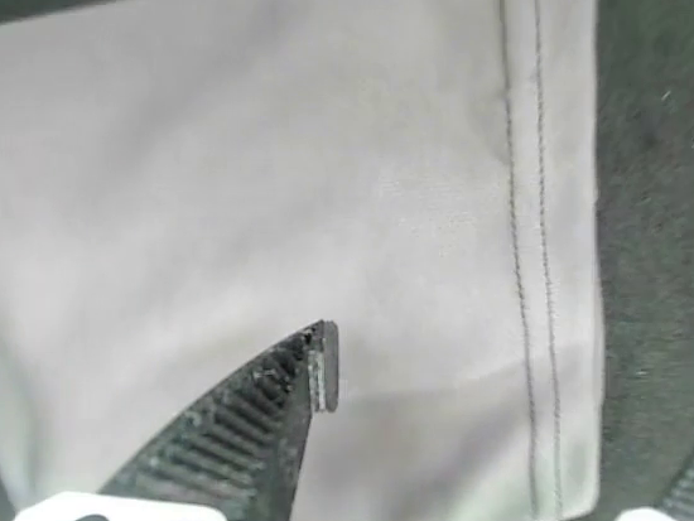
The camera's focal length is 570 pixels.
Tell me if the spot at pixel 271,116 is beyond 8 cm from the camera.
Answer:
yep
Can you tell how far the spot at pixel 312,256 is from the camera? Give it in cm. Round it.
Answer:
17
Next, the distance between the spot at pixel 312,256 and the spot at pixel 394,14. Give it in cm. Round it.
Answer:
7
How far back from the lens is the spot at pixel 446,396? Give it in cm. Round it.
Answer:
18
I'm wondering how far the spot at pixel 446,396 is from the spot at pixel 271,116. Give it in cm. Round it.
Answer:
10
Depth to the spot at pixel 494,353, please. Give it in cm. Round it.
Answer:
18
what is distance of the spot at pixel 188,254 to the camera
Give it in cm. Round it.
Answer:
16
